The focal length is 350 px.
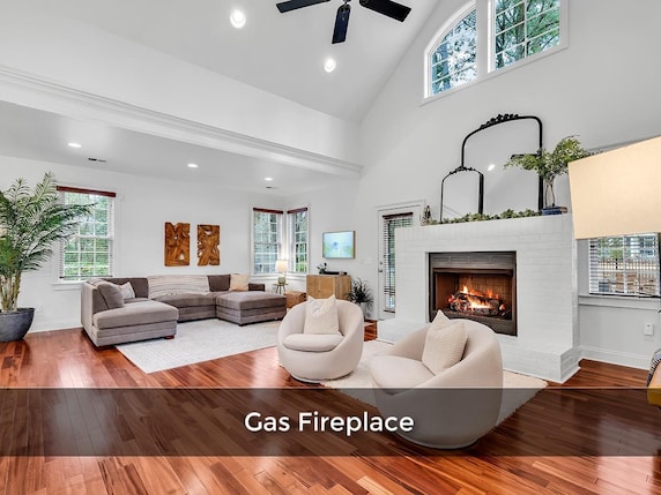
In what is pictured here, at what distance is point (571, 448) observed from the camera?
7.31 feet

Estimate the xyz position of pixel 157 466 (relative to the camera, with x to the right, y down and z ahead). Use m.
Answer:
(-1.00, 1.27, 2.04)

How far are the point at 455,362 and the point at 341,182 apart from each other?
546 cm

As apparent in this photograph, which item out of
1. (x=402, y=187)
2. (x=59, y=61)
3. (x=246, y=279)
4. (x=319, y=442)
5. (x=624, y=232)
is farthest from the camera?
(x=246, y=279)

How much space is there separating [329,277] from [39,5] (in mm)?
5411

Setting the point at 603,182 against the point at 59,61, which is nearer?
the point at 603,182

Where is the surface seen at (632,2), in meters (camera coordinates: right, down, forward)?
(3.27, -2.66, 3.82)

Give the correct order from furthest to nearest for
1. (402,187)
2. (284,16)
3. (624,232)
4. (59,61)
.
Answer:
(402,187), (284,16), (59,61), (624,232)

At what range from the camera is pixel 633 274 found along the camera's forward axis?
387 centimetres

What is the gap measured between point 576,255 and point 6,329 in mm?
7295

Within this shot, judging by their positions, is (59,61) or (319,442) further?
(59,61)

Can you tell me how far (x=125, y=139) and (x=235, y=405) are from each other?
3675mm

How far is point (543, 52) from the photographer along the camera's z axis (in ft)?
14.7

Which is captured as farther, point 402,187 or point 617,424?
point 402,187

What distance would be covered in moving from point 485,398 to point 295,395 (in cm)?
159

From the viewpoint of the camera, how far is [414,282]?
16.7ft

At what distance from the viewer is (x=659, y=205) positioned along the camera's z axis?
0.91m

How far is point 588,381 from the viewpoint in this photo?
135 inches

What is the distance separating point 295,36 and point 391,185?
9.15 feet

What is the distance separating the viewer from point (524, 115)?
4630 mm

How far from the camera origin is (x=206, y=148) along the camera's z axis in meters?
4.88

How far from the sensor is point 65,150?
16.7 feet

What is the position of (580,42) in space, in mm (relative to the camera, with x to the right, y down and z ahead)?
(2970, -2444, 4184)
